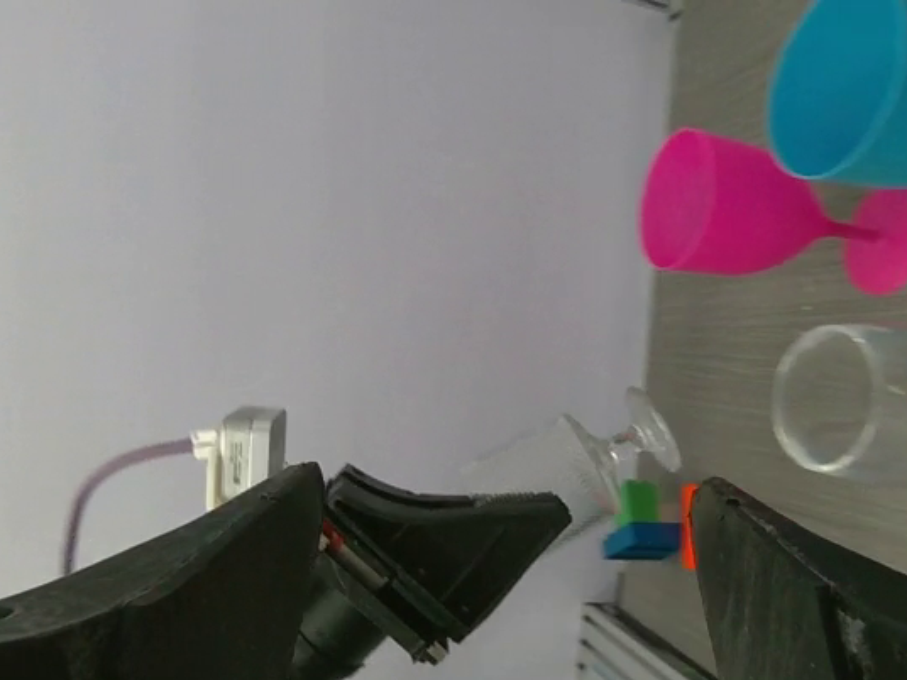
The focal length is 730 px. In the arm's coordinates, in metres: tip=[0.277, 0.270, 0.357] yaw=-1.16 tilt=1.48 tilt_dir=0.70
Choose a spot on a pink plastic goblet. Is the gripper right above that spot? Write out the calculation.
Pink plastic goblet: pixel (735, 215)
Spot straight below the gripper: right of the image
Offset right in the image ≈ -0.144 m
Offset up in the image ≈ 0.212 m
Image right, in the arm's axes = (cos(yaw), sin(yaw)) = (cos(-1.16), sin(-1.16)) = (0.399, -0.917)
Image up, in the arm's axes = (-sin(yaw), cos(yaw)) = (0.917, 0.399)
Move = offset right · image right + offset up · image up = -0.144 · (0.399, -0.917) + 0.212 · (0.917, 0.399) = (0.137, 0.217) m
Goal = tip + move = (0.277, 0.270) + (0.137, 0.217) = (0.414, 0.487) m
Distance to move = √(0.137² + 0.217²) = 0.257 m
Lined up (within 0.02 m)? 0.257 ≥ 0.02, so no
